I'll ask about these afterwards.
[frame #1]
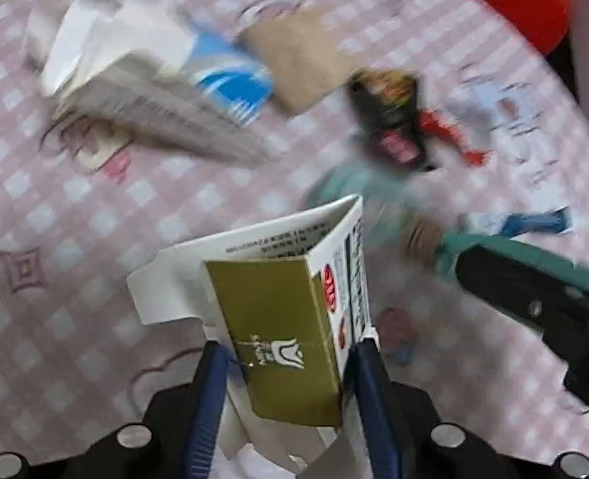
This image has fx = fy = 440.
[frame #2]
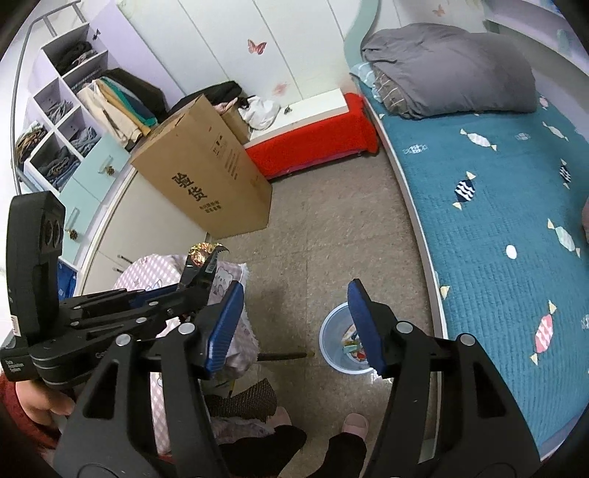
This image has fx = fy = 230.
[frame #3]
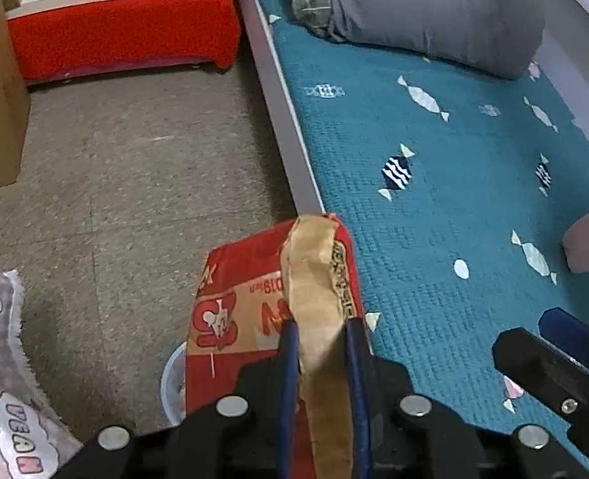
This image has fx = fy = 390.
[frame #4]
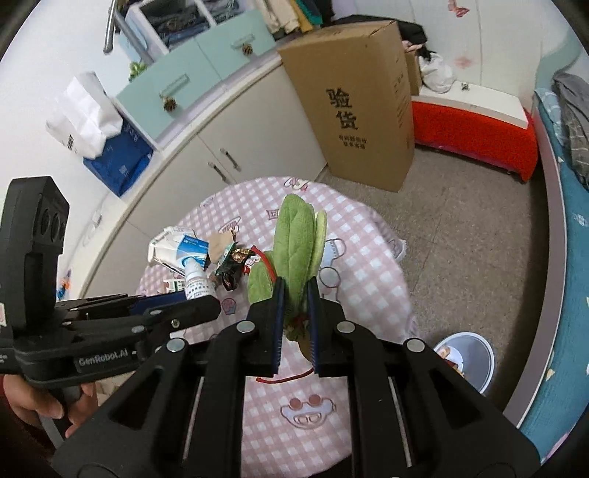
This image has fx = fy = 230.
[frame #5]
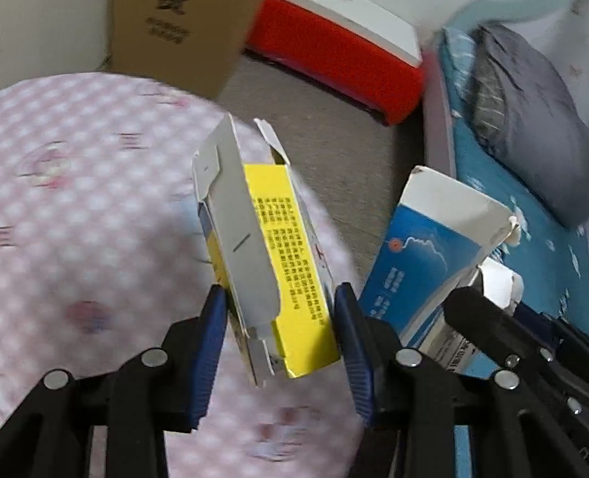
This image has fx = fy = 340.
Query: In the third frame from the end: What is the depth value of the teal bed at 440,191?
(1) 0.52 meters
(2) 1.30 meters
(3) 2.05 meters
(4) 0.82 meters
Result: (4) 0.82 meters
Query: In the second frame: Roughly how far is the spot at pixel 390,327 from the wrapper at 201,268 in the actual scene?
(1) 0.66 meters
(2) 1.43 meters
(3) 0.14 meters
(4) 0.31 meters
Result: (3) 0.14 meters
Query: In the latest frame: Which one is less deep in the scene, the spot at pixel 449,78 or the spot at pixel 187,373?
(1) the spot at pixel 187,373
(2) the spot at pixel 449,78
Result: (1) the spot at pixel 187,373
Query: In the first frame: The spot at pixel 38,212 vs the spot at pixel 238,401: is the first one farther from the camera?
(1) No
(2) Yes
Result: (2) Yes
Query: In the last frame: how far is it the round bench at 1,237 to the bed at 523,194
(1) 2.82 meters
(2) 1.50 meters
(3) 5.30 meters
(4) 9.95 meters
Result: (2) 1.50 meters
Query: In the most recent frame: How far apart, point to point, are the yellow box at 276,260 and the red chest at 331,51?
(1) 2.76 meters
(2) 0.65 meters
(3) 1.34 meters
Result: (3) 1.34 meters
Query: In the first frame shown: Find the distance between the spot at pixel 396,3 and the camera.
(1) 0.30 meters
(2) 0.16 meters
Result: (1) 0.30 meters
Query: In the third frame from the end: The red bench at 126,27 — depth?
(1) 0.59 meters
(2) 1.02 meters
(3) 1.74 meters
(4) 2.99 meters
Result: (2) 1.02 meters
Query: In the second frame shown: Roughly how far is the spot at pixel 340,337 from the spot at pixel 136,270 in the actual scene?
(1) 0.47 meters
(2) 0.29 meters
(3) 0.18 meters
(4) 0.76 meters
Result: (4) 0.76 meters
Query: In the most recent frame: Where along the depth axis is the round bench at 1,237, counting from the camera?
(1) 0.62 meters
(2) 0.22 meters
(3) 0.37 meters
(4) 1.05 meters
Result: (2) 0.22 meters
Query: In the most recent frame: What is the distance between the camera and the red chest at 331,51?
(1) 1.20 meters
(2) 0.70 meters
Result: (1) 1.20 meters
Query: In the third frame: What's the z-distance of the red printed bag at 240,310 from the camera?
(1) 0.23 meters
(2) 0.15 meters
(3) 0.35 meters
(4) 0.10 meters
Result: (2) 0.15 meters
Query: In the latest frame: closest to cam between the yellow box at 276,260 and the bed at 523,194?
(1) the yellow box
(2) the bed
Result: (1) the yellow box
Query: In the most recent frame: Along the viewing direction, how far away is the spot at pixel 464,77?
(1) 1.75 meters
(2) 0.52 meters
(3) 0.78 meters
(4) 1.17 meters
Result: (4) 1.17 meters
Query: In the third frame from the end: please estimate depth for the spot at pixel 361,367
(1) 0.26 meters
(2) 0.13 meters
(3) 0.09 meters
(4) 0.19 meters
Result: (3) 0.09 meters
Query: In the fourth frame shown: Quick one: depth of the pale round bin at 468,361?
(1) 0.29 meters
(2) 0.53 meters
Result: (2) 0.53 meters
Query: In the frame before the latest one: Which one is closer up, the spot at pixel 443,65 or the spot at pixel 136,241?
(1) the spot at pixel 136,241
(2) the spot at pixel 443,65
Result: (1) the spot at pixel 136,241
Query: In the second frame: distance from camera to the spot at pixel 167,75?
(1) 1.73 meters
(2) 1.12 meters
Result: (2) 1.12 meters
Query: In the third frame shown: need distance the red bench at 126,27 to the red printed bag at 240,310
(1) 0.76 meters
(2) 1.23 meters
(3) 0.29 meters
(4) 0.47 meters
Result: (2) 1.23 meters
